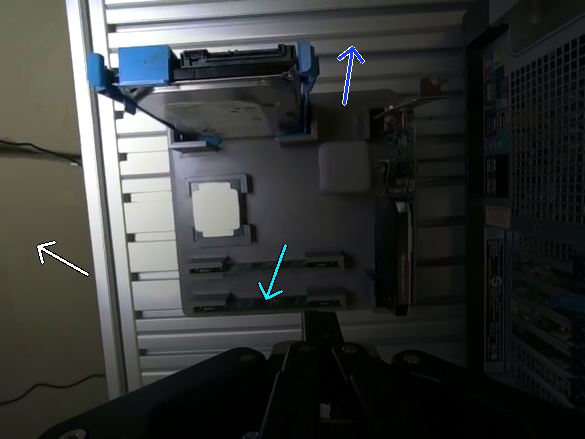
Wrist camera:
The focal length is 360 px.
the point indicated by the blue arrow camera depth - 34 centimeters
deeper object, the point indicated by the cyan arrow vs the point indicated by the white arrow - The point indicated by the white arrow
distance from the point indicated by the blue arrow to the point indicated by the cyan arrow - 25 centimeters
